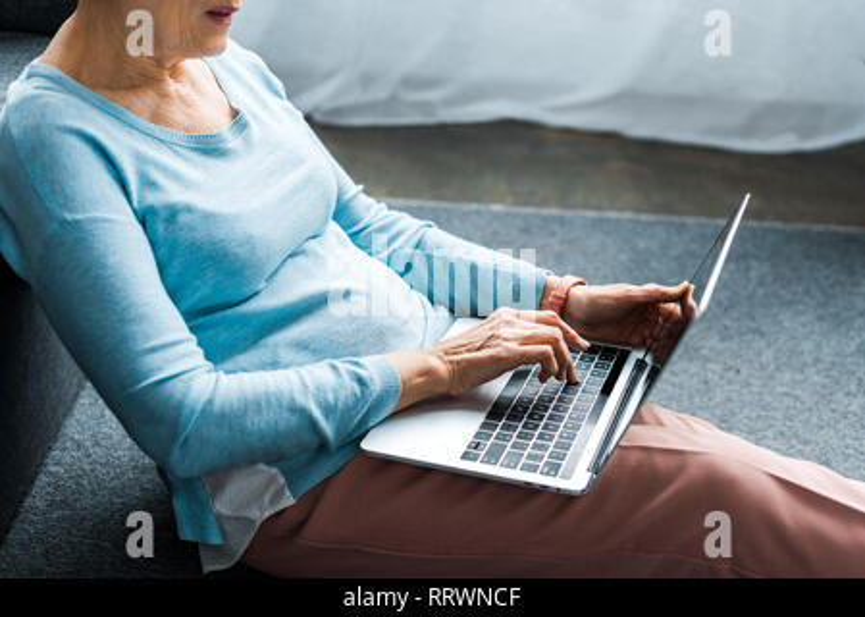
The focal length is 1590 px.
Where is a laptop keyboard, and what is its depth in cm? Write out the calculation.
Pixel: (540, 417)
Edges: (482, 463), (619, 351)
Size in pixels = √((619 - 482)² + (463 - 351)²) = 177 px
Real size ≈ 13.6 cm
Depth = focal length × real size / size in pixels = 1590 × 13.6 / 177 = 122.2 cm
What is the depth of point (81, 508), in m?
1.51
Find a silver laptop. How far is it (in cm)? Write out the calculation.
Pixel: (542, 411)
Edges: (372, 454), (750, 195)
Size in pixels = √((750 - 372)² + (454 - 195)²) = 458 px
Real size ≈ 35.0 cm
Depth = focal length × real size / size in pixels = 1590 × 35.0 / 458 = 121.5 cm
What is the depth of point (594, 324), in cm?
135.2
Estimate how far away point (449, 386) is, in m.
1.23
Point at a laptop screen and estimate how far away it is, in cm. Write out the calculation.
Pixel: (675, 340)
Edges: (596, 471), (750, 195)
Size in pixels = √((750 - 596)² + (471 - 195)²) = 316 px
Real size ≈ 25.0 cm
Depth = focal length × real size / size in pixels = 1590 × 25.0 / 316 = 125.8 cm
